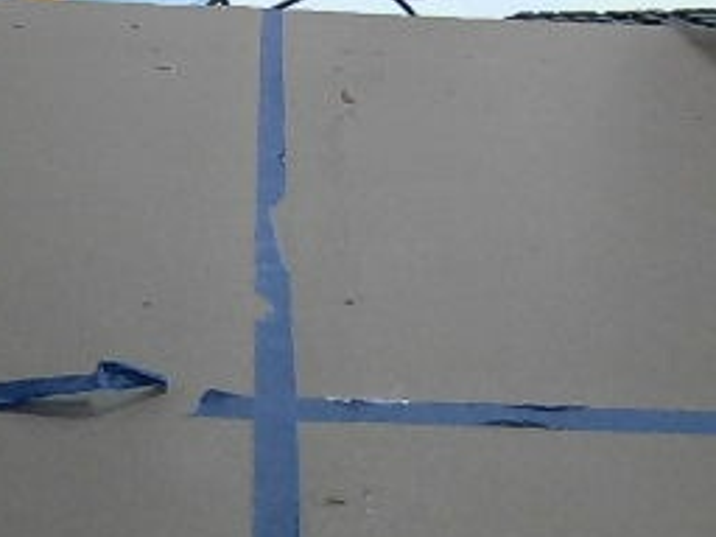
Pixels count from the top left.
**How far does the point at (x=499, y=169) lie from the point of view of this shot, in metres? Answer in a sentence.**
The camera is separated from the point at (x=499, y=169) by 0.465 m.

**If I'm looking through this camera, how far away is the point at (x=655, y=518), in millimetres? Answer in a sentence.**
Looking through the camera, the point at (x=655, y=518) is about 275 mm away.

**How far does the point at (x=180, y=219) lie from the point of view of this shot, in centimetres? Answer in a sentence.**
The depth of the point at (x=180, y=219) is 40.2 cm.

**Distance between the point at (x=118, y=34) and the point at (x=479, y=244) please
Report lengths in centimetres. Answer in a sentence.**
The distance from the point at (x=118, y=34) to the point at (x=479, y=244) is 26.5 cm.

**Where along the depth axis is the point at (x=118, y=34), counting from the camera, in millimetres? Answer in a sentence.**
The point at (x=118, y=34) lies at roughly 596 mm from the camera.

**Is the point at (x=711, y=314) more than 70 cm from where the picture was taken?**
No.

